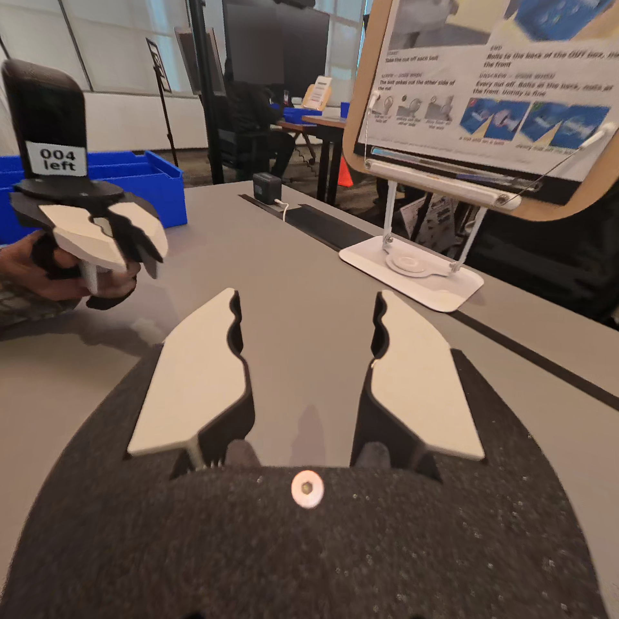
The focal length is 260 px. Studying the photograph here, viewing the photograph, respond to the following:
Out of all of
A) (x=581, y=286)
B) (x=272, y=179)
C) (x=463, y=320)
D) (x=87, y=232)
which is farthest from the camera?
(x=581, y=286)

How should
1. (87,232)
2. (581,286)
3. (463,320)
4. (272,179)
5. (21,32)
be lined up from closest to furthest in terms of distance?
(87,232) → (463,320) → (272,179) → (581,286) → (21,32)

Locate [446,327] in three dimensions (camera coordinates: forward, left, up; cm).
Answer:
(35.8, -18.8, -2.5)

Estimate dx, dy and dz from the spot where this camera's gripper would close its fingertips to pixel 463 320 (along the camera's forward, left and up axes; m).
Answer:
(0.228, -0.220, -0.025)

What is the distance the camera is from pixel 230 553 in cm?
4.1

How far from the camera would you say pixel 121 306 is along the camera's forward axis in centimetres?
34.2

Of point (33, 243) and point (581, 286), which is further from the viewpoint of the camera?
point (581, 286)

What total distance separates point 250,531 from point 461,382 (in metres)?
0.07

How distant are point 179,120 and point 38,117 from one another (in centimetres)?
558.2

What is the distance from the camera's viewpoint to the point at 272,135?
2.37 meters

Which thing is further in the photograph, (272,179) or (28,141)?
(272,179)

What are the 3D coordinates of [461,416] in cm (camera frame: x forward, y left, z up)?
(6.7, -4.0, -2.8)

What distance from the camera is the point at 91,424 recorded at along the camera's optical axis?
6.4 cm

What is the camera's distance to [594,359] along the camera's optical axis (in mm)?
331

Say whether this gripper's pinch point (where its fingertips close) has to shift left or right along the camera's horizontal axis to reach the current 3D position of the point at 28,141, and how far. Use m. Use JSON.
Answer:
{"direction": "left", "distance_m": 0.230}

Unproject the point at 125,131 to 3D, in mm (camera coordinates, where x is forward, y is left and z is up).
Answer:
(4012, 2841, 2757)

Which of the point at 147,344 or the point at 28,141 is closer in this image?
the point at 28,141

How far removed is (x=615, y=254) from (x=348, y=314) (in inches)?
38.50

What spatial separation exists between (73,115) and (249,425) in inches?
11.88

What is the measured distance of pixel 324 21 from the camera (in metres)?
3.82

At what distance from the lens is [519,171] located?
0.29 meters

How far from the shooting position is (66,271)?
8.62 inches

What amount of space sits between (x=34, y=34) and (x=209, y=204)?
4992 millimetres

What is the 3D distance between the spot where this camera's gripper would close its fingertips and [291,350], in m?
0.17

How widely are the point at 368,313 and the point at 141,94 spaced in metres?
5.59

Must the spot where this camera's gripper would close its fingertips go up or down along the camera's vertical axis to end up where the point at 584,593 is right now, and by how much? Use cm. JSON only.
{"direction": "down", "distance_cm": 5.4}

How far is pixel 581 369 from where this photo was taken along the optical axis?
0.32 metres
